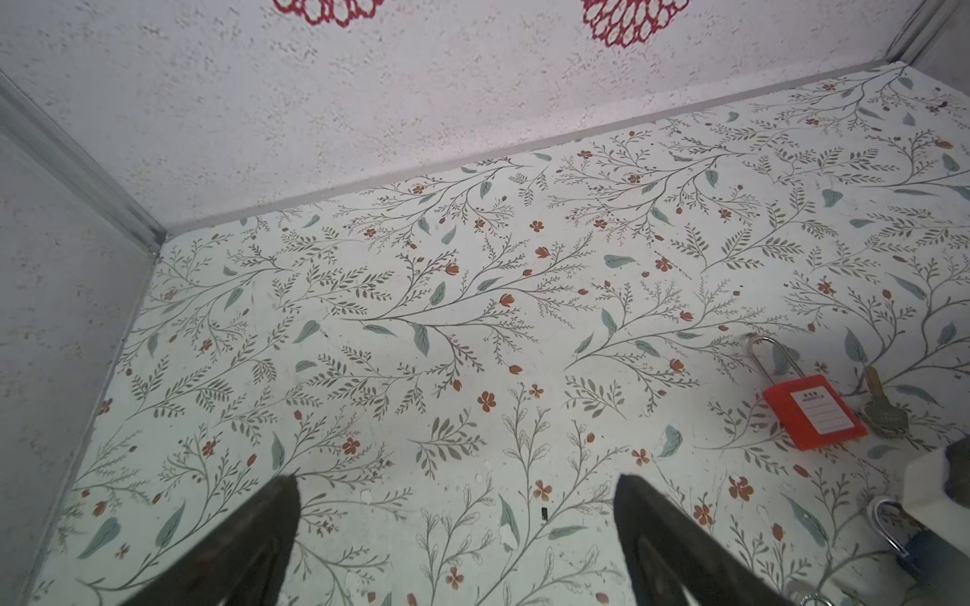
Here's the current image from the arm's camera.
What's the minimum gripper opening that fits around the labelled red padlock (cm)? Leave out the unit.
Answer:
4.5
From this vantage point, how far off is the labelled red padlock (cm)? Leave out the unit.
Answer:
25.3
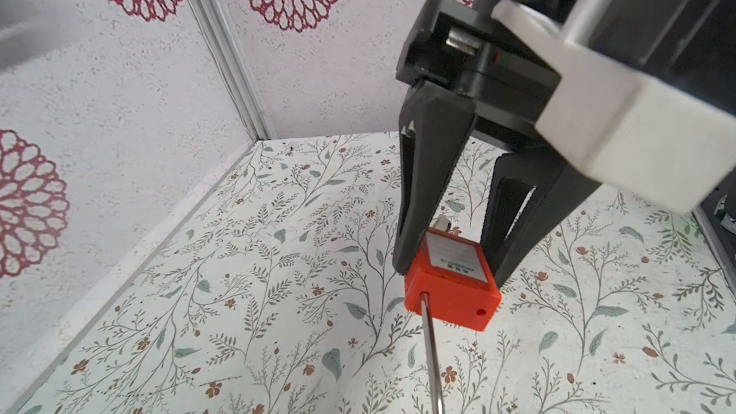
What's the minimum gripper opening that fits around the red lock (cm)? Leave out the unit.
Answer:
4.0
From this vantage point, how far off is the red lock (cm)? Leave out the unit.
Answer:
15.5
